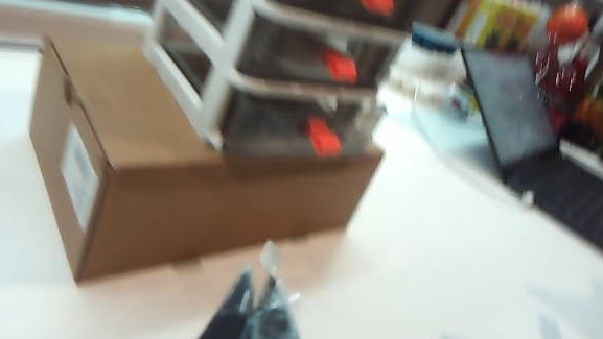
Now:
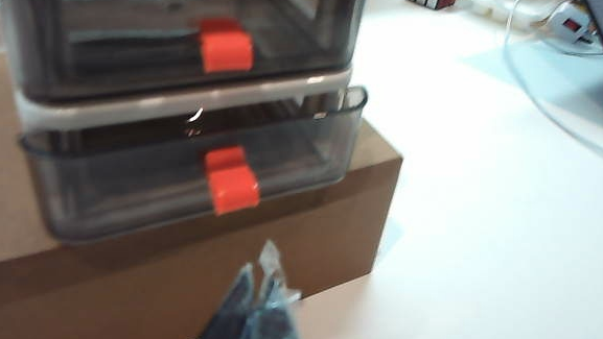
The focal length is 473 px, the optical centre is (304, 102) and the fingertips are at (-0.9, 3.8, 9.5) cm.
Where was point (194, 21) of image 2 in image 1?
[325, 50]
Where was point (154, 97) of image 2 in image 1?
[296, 86]
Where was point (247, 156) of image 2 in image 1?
[327, 128]
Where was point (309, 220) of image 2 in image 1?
[332, 182]
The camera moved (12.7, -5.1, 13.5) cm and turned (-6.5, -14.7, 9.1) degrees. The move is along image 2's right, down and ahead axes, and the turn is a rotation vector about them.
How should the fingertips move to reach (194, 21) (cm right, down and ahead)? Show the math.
Same point in image 1: (325, 50)
Lens distortion: small
Corrected for the turn = (325, 50) rotated by (6.5, 14.7, -9.1) degrees = (438, -22)
Disparity in x = 438 − 194 = 244 px
Pixels from centre = 438 − 304 = 134 px
Depth = (focal length × move right − pixels from centre × move ahead) ÷ disparity = (473 × 12.7 − 134 × 13.5) ÷ 244 = (6007.1 − 1809) ÷ 244 = 4198.1 ÷ 244 = 17.2 cm
Right of the camera = (x − centre x) × depth ÷ focal length = (194 − 304) × 17.2 ÷ 473 = -4.0 cm
Down from the camera = (y − centre y) × depth ÷ focal length = (21 − 102) × 17.2 ÷ 473 = -2.9 cm
Offset = (right, down, depth) − fingertips = (-4.0, -2.9, 17.2) − (-0.9, 3.8, 9.5) = (-3.1, -6.7, 7.7) cm
Between the fingers? no
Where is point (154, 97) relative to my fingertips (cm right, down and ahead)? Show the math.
Same point in image 1: (296, 86)
Lens distortion: small
Corrected for the turn = (296, 86) rotated by (6.5, 14.7, -9.1) degrees = (413, 22)
Disparity in x = 413 − 154 = 259 px
Pixels from centre = 413 − 304 = 109 px
Depth = (focal length × move right − pixels from centre × move ahead) ÷ disparity = (473 × 12.7 − 109 × 13.5) ÷ 259 = (6007.1 − 1471.5) ÷ 259 = 4535.6 ÷ 259 = 17.5 cm
Right of the camera = (x − centre x) × depth ÷ focal length = (154 − 304) × 17.5 ÷ 473 = -5.5 cm
Down from the camera = (y − centre y) × depth ÷ focal length = (97 − 102) × 17.5 ÷ 473 = -0.2 cm
Offset = (right, down, depth) − fingertips = (-5.5, -0.2, 17.5) − (-0.9, 3.8, 9.5) = (-4.6, -4.0, 8.0) cm
Between the fingers? no
